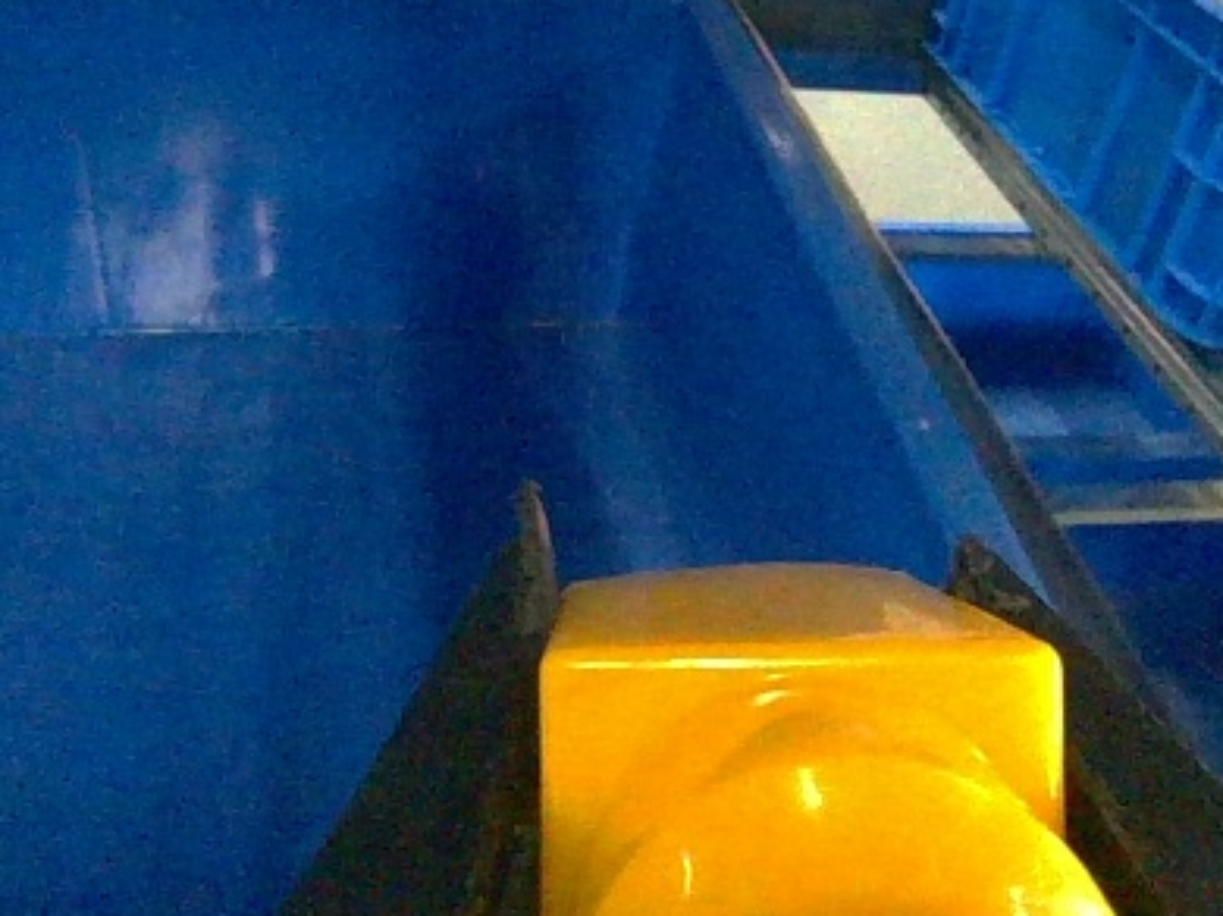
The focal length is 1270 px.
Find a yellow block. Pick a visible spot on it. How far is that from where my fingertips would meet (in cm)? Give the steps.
Where the fingertips would meet: at (740, 592), depth ≈ 10.0 cm
Yellow block: at (807, 814), depth ≈ 6.4 cm
Ahead = object depth − fingertip depth = 6.4 − 10.0 = -3.6 cm
Right of the fingertips ≈ 0.0 cm
Down from the fingertips ≈ 0.3 cm
Distance = √(ahead² + right² + down²) = √((-3.6)² + 0.0² + 0.3²) = 3.6 cm
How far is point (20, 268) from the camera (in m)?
0.523
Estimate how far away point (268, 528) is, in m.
0.486
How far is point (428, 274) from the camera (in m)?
0.565
